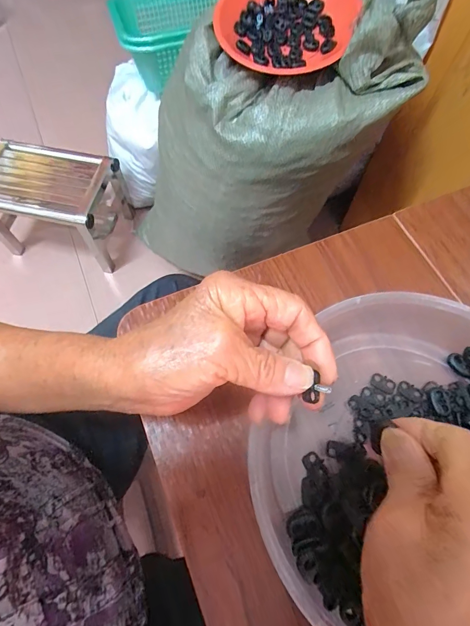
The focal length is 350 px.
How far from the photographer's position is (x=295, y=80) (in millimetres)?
461

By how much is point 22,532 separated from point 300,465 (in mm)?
194

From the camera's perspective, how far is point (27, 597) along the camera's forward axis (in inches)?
7.66

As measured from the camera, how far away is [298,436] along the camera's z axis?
269mm

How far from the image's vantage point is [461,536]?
0.145 meters

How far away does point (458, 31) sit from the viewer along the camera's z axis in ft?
1.701

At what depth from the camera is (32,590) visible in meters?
0.199

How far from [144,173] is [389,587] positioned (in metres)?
0.897

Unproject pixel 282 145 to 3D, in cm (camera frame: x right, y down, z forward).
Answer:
(6.1, -22.0, 46.2)

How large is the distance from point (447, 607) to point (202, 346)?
13.8 cm

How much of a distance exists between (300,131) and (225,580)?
0.475 metres

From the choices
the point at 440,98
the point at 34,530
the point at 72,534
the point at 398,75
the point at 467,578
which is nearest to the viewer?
the point at 467,578

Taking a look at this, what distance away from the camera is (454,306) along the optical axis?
0.896 feet

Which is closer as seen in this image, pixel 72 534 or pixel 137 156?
pixel 72 534

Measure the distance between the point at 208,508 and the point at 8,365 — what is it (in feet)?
0.543

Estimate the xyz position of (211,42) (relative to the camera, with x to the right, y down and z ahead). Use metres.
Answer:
(-0.033, -0.371, 0.475)

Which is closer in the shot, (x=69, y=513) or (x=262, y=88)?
(x=69, y=513)

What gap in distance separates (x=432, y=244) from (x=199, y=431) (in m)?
0.277

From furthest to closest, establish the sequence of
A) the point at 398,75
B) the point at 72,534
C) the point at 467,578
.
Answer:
the point at 398,75 → the point at 72,534 → the point at 467,578

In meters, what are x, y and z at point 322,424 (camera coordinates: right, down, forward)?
(0.066, 0.084, 0.272)

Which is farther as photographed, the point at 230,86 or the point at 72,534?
the point at 230,86

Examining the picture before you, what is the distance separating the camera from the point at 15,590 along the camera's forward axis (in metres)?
0.192

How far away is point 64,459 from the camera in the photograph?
1.082ft
